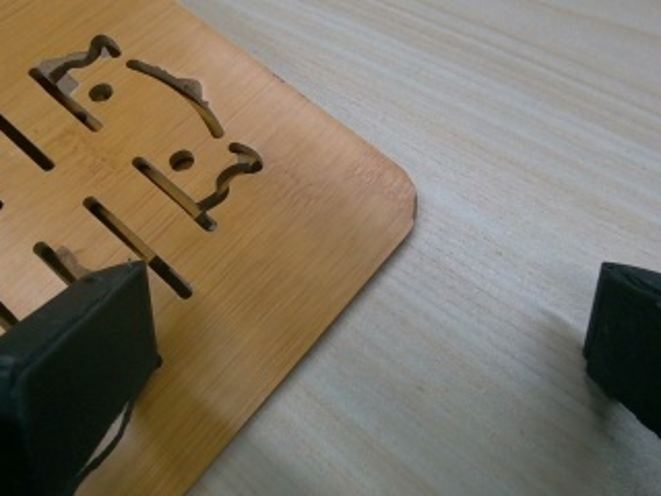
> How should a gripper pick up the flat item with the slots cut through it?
Grip it firmly by a solid edge, away from the thin parts around the cut-outs, and keep it level while lifting.
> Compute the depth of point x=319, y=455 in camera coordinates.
Roughly 9.2 cm from the viewpoint.
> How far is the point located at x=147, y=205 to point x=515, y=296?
My estimate is 8.9 cm.
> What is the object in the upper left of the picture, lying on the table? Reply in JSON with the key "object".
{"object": "wooden board with cut-out slots"}
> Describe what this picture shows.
A tan wooden board with decorative cut-outs lies on a pale wood-grain surface, with dark gripper fingers visible at the left and right edges.
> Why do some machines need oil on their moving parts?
Oil reduces friction, so the parts move smoothly and wear out more slowly.
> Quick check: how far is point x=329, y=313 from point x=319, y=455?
Roughly 3.0 cm.
